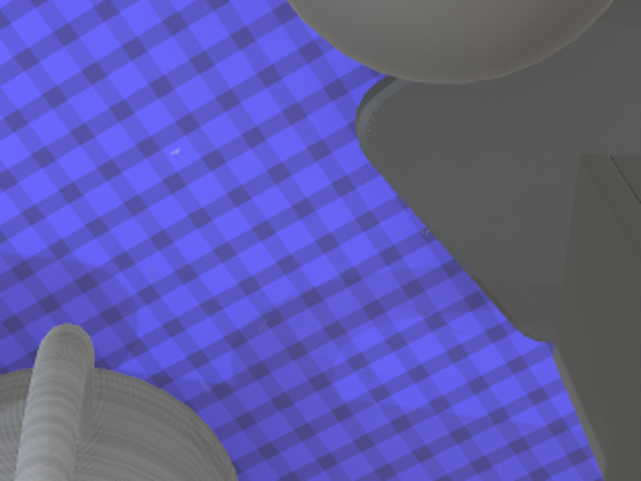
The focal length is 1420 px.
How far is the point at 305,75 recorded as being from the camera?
0.953ft

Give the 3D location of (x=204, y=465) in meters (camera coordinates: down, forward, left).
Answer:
(0.049, 0.316, 0.026)

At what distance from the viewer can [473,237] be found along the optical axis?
0.301 meters

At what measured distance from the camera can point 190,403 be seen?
1.075ft

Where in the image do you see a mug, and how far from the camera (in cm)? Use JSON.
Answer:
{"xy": [120, 479], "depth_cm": 29.1}

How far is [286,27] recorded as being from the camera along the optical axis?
0.285m

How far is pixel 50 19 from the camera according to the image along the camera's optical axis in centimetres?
28.1

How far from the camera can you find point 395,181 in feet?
0.965

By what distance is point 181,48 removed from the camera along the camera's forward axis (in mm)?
286

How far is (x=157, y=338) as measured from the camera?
0.319m
